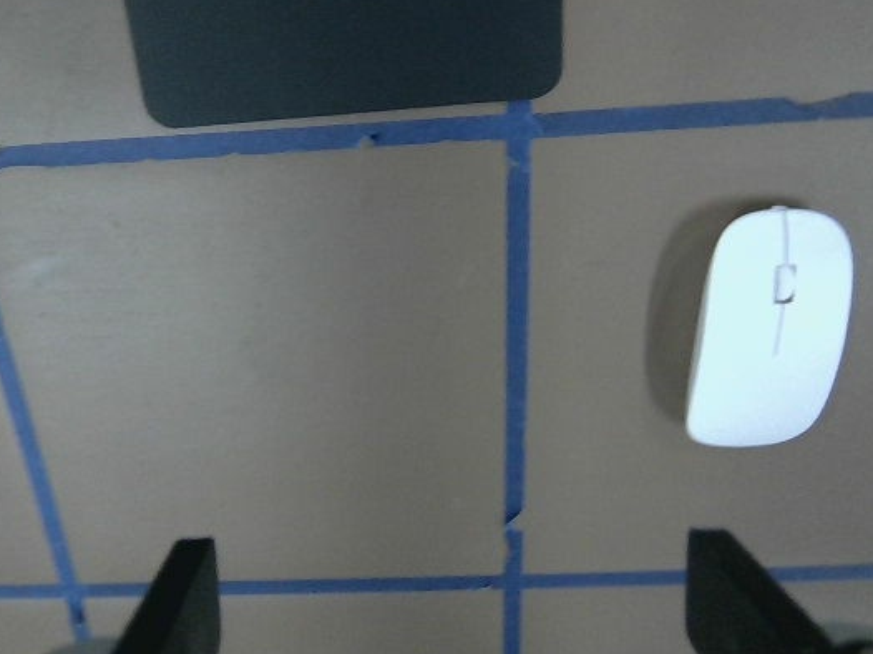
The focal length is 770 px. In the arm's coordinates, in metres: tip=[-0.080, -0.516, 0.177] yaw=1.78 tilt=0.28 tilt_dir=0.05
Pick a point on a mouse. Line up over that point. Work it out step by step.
Mouse: pixel (770, 327)
Where the gripper would land: (437, 257)
Offset right in the picture ≈ 0.137 m
Offset up in the picture ≈ -0.024 m
Picture right, in the arm's axes = (cos(yaw), sin(yaw)) = (cos(1.78), sin(1.78)) = (-0.208, 0.978)
Picture up, in the arm's axes = (-sin(yaw), cos(yaw)) = (-0.978, -0.208)
Move = offset right · picture right + offset up · picture up = 0.137 · (-0.208, 0.978) + (-0.024) · (-0.978, -0.208) = (-0.005, 0.139) m
New position = tip + move = (-0.080, -0.516) + (-0.005, 0.139) = (-0.085, -0.377) m
Distance to move = √((-0.005)² + 0.139²) = 0.139 m
Lined up already (within 0.02 m)? 0.139 ≥ 0.02, so no
